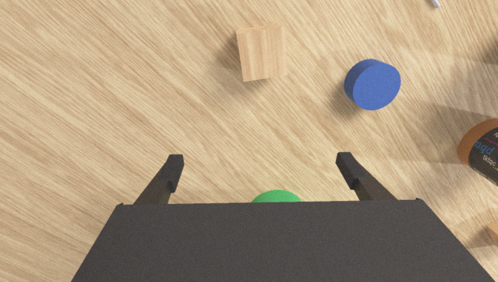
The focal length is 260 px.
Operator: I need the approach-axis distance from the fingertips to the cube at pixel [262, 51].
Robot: about 6.7cm
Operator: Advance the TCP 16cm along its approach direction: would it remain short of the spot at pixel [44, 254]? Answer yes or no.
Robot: no
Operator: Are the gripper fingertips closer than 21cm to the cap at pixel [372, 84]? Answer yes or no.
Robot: yes
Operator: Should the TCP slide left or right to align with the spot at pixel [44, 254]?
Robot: left
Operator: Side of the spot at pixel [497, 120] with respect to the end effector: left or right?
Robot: right
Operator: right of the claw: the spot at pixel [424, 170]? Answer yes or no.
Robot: yes
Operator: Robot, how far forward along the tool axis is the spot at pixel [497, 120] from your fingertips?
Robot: about 10.1cm
